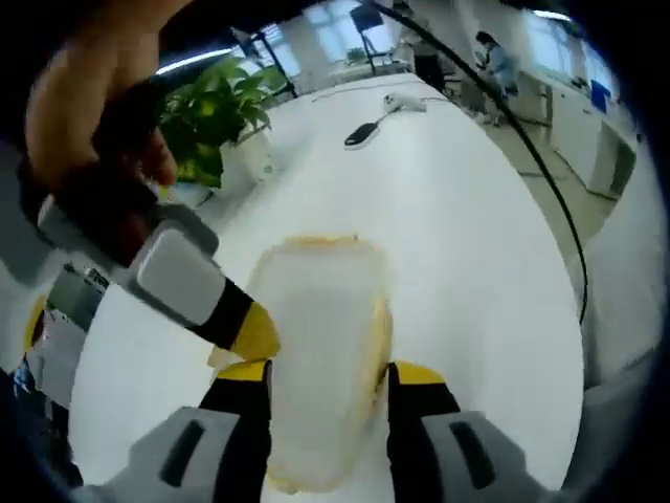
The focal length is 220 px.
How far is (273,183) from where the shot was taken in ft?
1.440

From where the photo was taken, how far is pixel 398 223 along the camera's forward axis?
262 millimetres

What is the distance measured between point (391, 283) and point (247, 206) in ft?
1.079

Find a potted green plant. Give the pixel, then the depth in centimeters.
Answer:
(215, 121), 30.2 centimeters

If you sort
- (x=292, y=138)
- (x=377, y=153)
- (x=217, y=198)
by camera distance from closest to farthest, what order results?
(x=377, y=153) → (x=217, y=198) → (x=292, y=138)

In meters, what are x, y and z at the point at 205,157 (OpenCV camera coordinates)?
(-0.233, -0.187, 0.328)

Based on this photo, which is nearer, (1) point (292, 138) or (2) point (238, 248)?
(2) point (238, 248)

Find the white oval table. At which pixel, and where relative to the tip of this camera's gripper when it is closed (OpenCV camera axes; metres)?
(461,220), offset (0.159, -0.097, 0.109)

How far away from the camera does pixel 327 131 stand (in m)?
0.549

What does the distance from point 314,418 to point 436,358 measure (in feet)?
0.375

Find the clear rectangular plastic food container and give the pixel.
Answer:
(319, 351)

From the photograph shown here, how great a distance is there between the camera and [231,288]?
78 millimetres

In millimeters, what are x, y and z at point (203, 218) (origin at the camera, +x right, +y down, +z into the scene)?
(-314, -100, 469)

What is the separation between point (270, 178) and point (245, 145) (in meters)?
0.095

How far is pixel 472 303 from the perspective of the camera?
0.574 feet

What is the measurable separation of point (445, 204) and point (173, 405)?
0.449 metres

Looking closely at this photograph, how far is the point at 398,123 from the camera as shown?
0.456 m

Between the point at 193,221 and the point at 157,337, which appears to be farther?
the point at 157,337

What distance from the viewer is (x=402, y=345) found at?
6.94 inches

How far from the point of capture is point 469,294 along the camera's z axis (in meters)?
0.181
